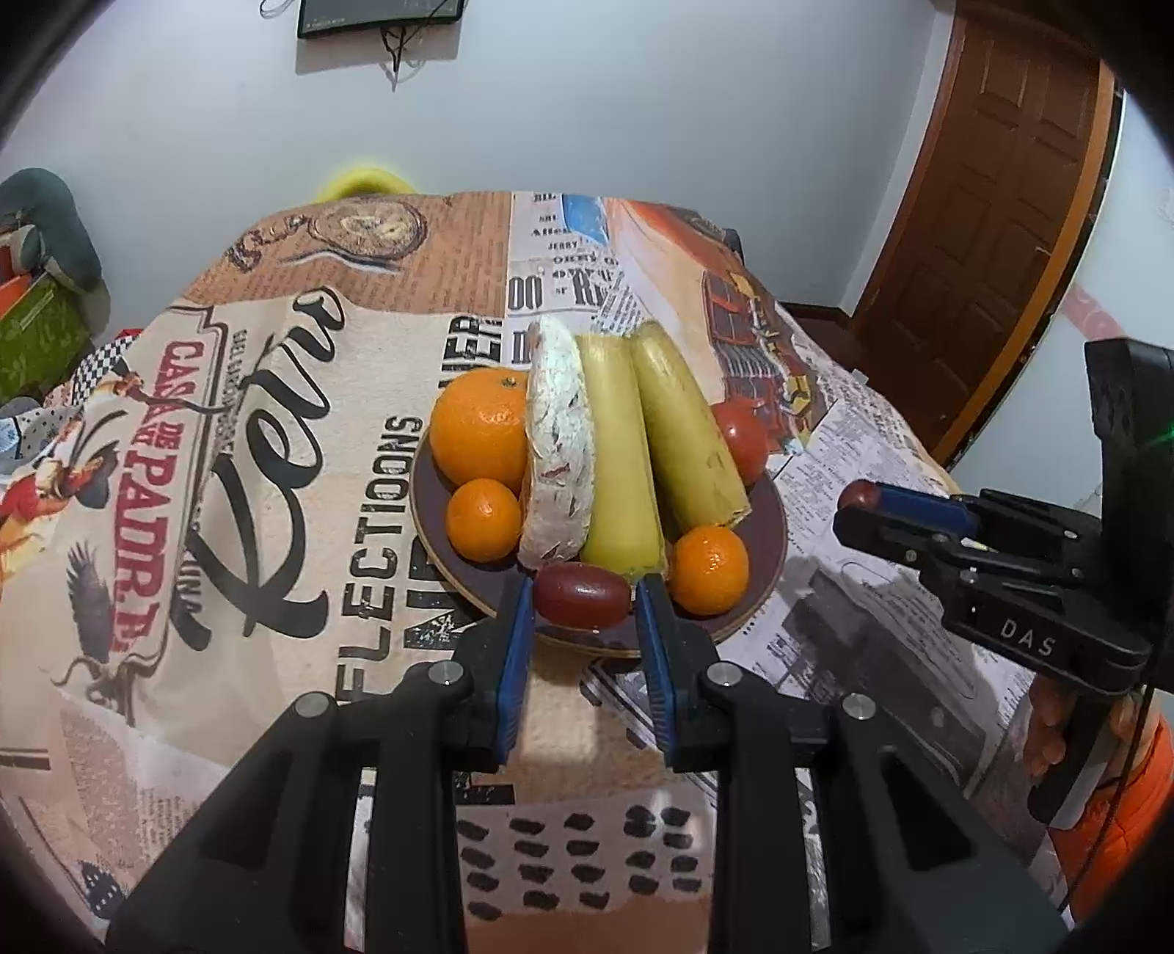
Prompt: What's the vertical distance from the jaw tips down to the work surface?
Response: I'd estimate 6.1 cm.

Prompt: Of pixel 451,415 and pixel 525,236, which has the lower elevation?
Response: It's pixel 525,236.

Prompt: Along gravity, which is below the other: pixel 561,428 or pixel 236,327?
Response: Pixel 236,327 is lower.

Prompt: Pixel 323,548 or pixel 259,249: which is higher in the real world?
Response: It's pixel 259,249.

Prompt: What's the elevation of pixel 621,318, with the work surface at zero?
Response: It's 0.0 cm up.

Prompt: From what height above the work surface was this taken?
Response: It's 18.0 cm up.

